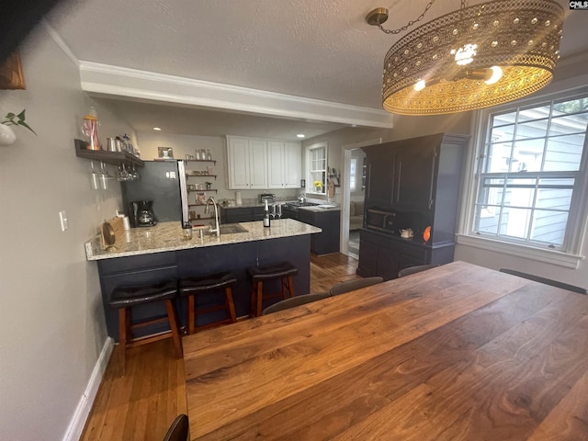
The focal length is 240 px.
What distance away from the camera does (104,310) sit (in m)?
2.02

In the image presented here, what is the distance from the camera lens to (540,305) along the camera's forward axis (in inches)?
49.8

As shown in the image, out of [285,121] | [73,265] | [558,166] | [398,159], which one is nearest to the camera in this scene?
[73,265]

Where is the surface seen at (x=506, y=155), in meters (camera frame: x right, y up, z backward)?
(2.12, 0.65, -2.40)

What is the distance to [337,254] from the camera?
4.55 m

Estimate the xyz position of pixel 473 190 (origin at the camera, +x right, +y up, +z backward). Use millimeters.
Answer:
(1978, 329, -2652)

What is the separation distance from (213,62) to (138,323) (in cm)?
230

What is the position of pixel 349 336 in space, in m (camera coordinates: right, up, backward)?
(0.24, -0.49, -1.02)

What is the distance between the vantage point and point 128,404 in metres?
1.56

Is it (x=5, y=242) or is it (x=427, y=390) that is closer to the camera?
(x=427, y=390)

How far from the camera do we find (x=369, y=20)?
4.78ft

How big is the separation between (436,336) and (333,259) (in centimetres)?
330

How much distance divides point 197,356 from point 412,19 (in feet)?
7.10

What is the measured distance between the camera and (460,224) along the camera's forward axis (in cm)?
276

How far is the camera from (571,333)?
3.41 ft

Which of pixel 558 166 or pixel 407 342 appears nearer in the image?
pixel 407 342

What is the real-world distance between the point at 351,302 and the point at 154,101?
2449mm

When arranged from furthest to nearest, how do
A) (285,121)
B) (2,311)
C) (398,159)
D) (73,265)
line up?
(285,121)
(398,159)
(73,265)
(2,311)

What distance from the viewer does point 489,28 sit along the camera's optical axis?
79 centimetres

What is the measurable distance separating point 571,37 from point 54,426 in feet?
12.9

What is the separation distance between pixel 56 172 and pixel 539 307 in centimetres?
279

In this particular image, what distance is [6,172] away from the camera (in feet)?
3.31

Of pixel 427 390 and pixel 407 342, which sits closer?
pixel 427 390
